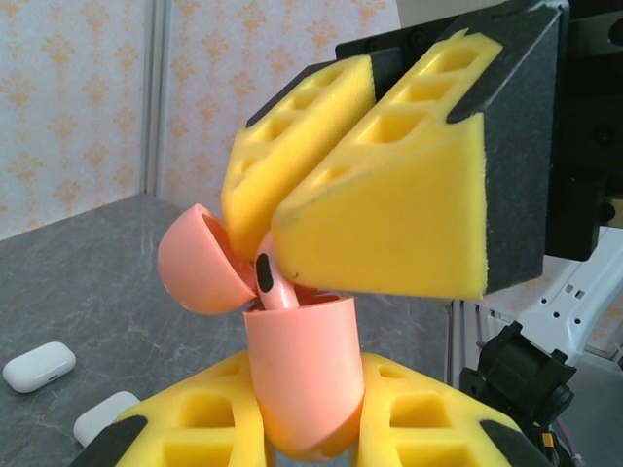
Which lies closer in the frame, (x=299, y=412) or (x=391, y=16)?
(x=299, y=412)

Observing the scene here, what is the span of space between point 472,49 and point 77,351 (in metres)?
0.51

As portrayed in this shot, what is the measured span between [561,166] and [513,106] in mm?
49

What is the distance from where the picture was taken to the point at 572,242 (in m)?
0.10

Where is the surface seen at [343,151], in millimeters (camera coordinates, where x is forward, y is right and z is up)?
(70, 7, 15)

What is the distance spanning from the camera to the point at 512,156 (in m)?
0.07

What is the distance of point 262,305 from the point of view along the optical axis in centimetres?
7.0

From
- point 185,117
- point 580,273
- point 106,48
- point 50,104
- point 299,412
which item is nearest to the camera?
point 299,412

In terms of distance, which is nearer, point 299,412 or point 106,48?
point 299,412

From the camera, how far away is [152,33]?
2.491 ft

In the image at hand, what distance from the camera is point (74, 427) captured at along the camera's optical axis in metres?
0.35

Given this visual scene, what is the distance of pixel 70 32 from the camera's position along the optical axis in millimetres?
625

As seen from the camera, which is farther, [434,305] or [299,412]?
[434,305]

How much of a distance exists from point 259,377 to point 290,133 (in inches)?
2.08

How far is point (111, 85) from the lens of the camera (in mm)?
732

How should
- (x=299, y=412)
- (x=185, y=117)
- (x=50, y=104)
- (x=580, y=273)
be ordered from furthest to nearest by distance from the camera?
1. (x=185, y=117)
2. (x=50, y=104)
3. (x=580, y=273)
4. (x=299, y=412)

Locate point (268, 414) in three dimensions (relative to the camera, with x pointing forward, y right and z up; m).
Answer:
(0.065, -0.007, -0.031)

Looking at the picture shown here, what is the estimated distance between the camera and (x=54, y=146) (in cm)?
66.7

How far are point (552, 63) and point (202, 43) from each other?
814 millimetres

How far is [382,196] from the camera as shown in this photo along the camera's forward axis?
62mm

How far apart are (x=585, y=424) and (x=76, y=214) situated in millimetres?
927

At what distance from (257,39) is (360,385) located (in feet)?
2.53

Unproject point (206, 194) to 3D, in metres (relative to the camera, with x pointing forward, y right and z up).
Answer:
(0.880, -0.230, 0.093)
